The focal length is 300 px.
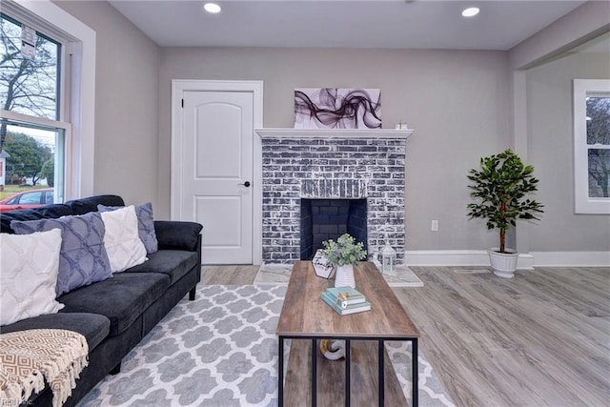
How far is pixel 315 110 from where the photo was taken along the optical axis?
3.51 m

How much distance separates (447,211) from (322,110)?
196 cm

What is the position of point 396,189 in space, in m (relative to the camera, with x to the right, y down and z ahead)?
(1.07, -0.17, 3.52)

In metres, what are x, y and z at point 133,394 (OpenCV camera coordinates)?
(-0.83, 0.93, 1.46)

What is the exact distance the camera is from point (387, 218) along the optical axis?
3.52m

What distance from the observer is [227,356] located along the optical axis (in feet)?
5.79

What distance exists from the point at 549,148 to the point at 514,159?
91 centimetres

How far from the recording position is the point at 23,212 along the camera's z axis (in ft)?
5.49

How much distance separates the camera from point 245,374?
1612 mm

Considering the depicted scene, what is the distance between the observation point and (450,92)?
364cm

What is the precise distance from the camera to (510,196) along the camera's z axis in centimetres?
323

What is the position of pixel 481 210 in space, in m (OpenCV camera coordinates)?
(1.96, 0.07, 3.31)

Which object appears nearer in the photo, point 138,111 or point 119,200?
point 119,200

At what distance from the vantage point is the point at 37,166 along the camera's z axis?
214 cm

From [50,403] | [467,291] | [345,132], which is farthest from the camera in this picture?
[345,132]

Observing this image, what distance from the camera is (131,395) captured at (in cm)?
145

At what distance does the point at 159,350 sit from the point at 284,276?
1526mm

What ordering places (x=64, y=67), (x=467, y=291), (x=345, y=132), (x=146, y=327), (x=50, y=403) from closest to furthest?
(x=50, y=403) → (x=146, y=327) → (x=64, y=67) → (x=467, y=291) → (x=345, y=132)

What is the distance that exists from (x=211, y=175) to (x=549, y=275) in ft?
13.2

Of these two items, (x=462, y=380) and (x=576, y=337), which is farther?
(x=576, y=337)

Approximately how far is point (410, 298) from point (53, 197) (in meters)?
3.03

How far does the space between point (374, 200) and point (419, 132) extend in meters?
1.03

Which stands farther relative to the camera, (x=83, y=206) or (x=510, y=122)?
(x=510, y=122)
